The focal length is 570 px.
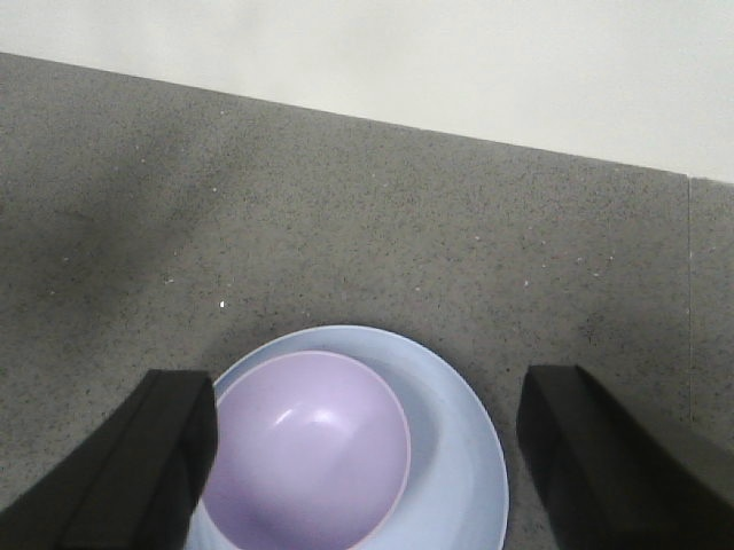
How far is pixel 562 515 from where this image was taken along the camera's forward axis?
0.307 feet

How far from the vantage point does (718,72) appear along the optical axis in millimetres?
492

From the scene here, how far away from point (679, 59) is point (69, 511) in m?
0.557

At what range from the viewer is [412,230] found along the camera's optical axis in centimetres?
54.2

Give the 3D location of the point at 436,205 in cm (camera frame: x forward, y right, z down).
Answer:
(56.2, 6.6, -5.2)

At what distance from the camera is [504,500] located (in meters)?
0.363

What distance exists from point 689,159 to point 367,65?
0.334 m

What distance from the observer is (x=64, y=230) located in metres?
0.564

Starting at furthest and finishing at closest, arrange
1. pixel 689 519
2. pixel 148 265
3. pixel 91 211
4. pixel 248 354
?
pixel 91 211
pixel 148 265
pixel 248 354
pixel 689 519

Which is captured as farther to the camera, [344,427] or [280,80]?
[280,80]

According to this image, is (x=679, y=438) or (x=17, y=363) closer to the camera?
(x=679, y=438)

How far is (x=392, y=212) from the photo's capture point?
55.9cm

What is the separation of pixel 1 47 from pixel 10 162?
0.248 metres

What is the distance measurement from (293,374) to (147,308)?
176 millimetres

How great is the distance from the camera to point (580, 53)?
1.697 feet

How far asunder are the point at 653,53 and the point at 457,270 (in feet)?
0.825

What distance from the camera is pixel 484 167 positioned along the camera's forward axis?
0.593 meters

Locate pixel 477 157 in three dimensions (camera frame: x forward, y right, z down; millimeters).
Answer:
(604, 115, -107)

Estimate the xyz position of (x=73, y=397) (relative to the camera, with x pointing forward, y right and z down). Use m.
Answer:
(0.448, -0.230, 0.108)

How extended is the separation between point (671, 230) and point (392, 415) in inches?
13.15

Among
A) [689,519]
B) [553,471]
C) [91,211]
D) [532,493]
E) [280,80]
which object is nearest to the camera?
[689,519]

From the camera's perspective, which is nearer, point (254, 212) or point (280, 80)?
point (254, 212)

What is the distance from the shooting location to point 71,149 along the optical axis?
0.642m
